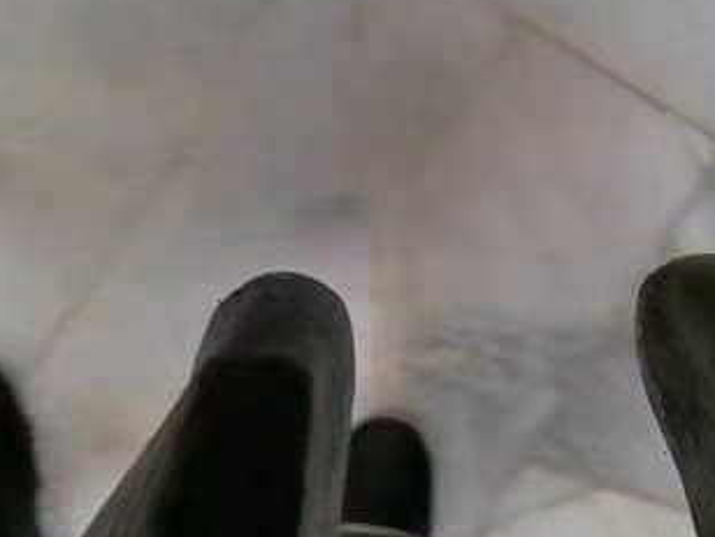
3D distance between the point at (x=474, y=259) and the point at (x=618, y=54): 17.2cm.
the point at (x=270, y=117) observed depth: 65.0cm.
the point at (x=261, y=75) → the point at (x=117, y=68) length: 10.1cm.
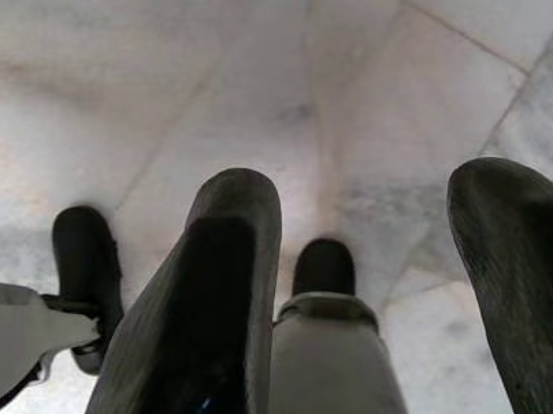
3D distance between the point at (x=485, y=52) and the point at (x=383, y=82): 12.0cm.
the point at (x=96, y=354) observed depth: 64.7cm.
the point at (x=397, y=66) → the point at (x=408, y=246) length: 20.7cm.
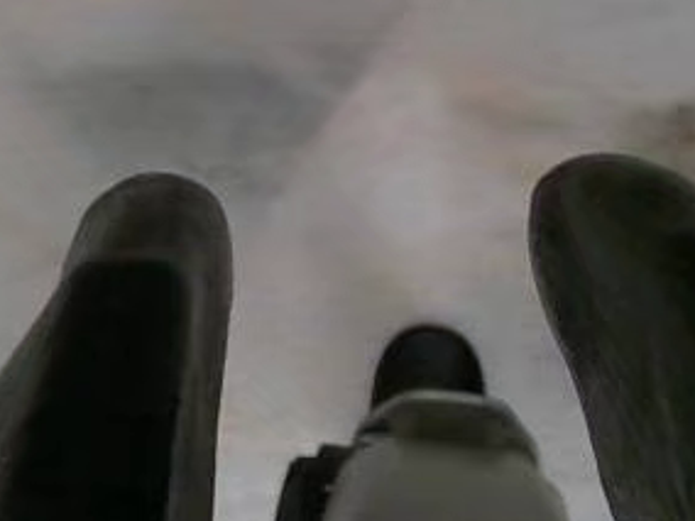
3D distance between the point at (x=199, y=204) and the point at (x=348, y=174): 52.8cm.
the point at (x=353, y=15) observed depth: 62.6cm.
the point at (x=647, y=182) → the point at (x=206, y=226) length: 4.3cm.
